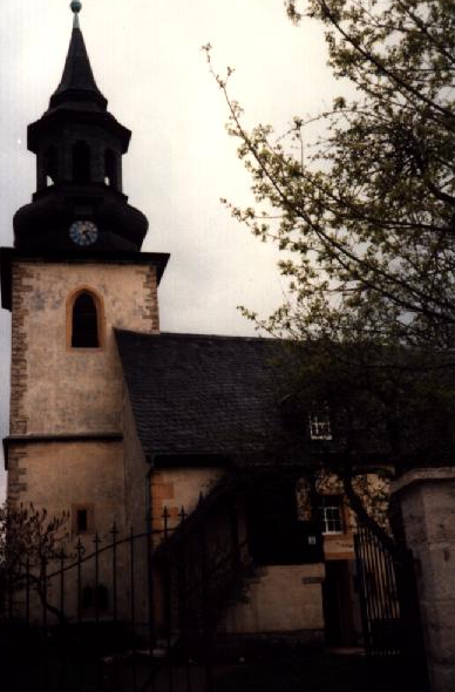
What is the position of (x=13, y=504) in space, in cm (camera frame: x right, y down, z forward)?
(-609, 452, 2133)

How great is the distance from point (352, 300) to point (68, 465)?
16256 millimetres

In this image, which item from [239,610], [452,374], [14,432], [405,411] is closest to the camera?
[452,374]

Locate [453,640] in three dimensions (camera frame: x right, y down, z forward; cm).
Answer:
(177, 231, 587)

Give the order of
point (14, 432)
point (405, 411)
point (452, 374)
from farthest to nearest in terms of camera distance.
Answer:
point (14, 432) → point (405, 411) → point (452, 374)

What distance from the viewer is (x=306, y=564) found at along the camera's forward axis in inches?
683

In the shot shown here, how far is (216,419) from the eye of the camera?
20.9m

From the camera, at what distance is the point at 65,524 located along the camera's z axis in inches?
852

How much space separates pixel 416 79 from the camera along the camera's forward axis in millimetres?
7302

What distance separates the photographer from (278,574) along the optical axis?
17.1 m

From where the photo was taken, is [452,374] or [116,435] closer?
[452,374]

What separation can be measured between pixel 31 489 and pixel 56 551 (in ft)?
7.33

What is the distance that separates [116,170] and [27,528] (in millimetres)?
13142

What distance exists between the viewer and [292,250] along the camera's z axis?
25.4 feet

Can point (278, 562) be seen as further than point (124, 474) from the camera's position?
No

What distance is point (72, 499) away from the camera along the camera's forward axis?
22.0 m

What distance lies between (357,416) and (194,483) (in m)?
7.80

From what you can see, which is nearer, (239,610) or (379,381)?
(379,381)

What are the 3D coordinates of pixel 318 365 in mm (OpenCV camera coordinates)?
(1038, 221, 8564)

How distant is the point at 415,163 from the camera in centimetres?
805

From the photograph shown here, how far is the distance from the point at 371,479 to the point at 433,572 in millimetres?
14196

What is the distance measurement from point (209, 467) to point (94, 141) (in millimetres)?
12797

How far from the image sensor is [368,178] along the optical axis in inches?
321
